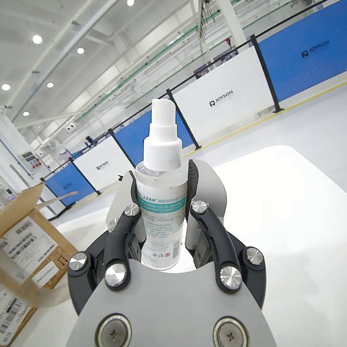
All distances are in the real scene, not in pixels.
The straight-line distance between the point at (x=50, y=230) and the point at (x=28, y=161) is 5.485 meters.
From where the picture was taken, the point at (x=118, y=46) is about 4.379 meters away.
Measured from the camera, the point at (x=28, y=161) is 4.330 meters away.
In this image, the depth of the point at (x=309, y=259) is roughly 0.143 meters.
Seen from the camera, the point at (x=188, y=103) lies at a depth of 2.784 meters.
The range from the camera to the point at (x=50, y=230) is 0.367 meters.
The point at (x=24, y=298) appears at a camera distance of 0.281 meters.
